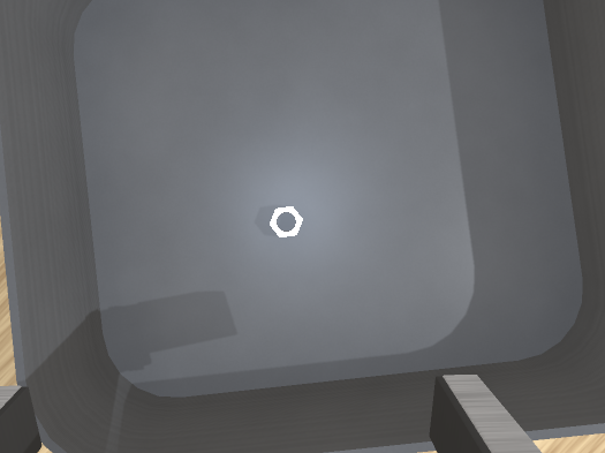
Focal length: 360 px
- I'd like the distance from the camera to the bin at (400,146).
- It's about 0.164 meters away.
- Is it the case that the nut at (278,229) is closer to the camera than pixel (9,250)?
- No.
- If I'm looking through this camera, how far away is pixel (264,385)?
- Close to 0.164 meters.
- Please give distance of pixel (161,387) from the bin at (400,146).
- It's about 0.155 meters.
